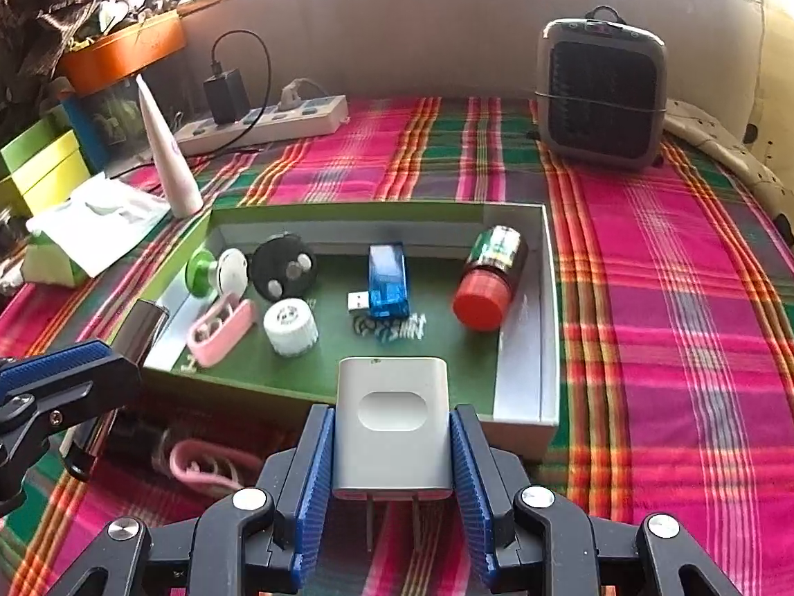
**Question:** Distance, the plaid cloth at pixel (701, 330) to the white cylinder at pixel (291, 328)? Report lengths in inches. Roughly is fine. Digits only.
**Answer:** 9

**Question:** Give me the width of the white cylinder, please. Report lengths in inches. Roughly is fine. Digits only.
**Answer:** 1

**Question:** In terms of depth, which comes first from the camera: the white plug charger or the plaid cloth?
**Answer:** white plug charger

